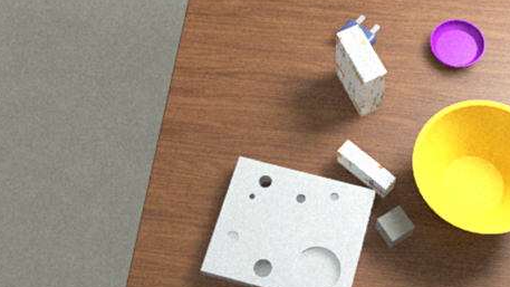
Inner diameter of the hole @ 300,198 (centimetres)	1.1
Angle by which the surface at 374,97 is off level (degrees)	90
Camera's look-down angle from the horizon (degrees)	66
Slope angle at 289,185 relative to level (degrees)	0
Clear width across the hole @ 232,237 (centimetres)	1.4
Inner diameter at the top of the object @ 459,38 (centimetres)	6.3
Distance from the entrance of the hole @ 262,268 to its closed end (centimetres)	1.9
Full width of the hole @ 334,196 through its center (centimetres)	1.0
